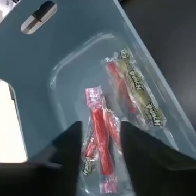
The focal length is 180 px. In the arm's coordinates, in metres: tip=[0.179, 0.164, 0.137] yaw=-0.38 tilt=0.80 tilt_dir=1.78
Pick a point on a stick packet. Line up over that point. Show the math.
Stick packet: at (97, 142)
Spot straight below the gripper: (148, 141)
Offset right in the picture ≈ -0.062 m
Offset up in the picture ≈ 0.000 m
Picture right, in the arm's axes = (cos(yaw), sin(yaw)) = (cos(-0.38), sin(-0.38)) = (0.929, -0.371)
Picture up, in the arm's axes = (-sin(yaw), cos(yaw)) = (0.371, 0.929)
Move = offset right × picture right + offset up × picture up = -0.062 × (0.929, -0.371) + 0.000 × (0.371, 0.929) = (-0.058, 0.023) m
Goal = tip + move = (0.179, 0.164) + (-0.058, 0.023) = (0.121, 0.187) m
Distance to move = √((-0.058)² + 0.023²) = 0.062 m
Lined up to begin with (within 0.02 m)? 0.062 ≥ 0.02, so no
